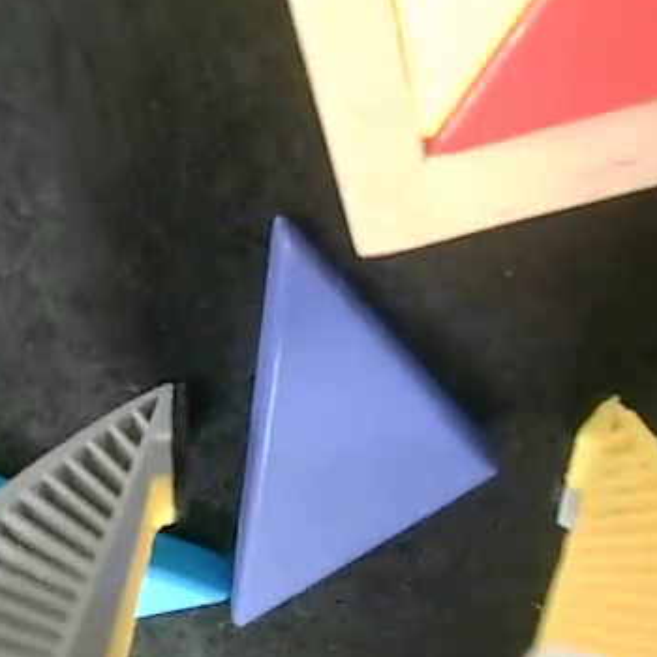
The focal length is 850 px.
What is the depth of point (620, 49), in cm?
8.8
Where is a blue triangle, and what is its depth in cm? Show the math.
Pixel: (361, 447)
Edges: (252, 420), (483, 447)
Size in the image = √((483 − 252)² + (447 − 420)²) = 233 px
Actual size ≈ 3.2 cm
Distance = focal length × actual size / size in the image = 850 × 3.2 / 233 = 11.7 cm
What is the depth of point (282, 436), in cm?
11.5
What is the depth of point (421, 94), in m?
0.091
